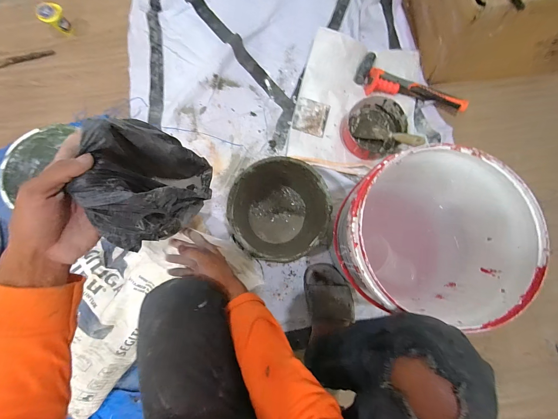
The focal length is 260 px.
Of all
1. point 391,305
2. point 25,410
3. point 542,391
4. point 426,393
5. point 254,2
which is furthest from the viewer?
point 254,2

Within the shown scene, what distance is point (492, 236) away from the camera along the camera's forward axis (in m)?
0.526

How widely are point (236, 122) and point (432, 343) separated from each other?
79.0 centimetres

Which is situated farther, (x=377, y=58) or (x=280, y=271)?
(x=377, y=58)

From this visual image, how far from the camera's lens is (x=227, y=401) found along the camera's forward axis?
385mm

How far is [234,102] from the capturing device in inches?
34.41

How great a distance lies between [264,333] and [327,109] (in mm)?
709

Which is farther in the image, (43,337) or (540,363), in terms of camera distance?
(540,363)

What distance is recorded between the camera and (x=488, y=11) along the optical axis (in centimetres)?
67.9

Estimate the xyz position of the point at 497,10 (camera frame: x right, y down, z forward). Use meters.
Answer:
(0.581, -0.529, 0.687)

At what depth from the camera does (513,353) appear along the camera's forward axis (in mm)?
776

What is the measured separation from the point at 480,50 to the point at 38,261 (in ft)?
3.810

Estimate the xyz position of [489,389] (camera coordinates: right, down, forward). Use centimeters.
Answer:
(20.3, 17.4, 24.9)

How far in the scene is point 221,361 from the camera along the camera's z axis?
0.399 metres

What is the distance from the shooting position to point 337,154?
82.3 cm

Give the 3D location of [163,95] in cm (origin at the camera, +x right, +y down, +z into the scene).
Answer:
(-39.6, -39.0, 88.5)

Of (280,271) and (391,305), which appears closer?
(391,305)

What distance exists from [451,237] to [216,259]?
1.818 ft

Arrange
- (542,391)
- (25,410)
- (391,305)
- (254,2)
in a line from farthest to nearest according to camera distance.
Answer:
(254,2)
(542,391)
(391,305)
(25,410)

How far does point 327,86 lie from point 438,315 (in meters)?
0.725

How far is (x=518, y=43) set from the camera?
0.783 meters

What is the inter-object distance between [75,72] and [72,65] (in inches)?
1.12

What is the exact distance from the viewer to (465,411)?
0.754ft
